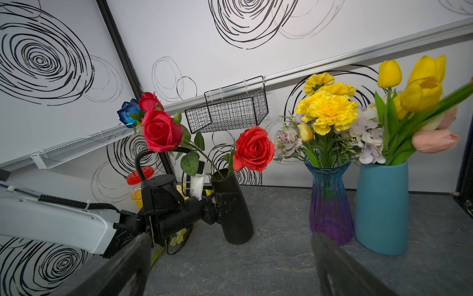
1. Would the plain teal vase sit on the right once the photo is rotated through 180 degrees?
no
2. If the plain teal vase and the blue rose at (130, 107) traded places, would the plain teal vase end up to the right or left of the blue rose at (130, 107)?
left
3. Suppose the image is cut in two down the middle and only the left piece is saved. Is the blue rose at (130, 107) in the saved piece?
yes
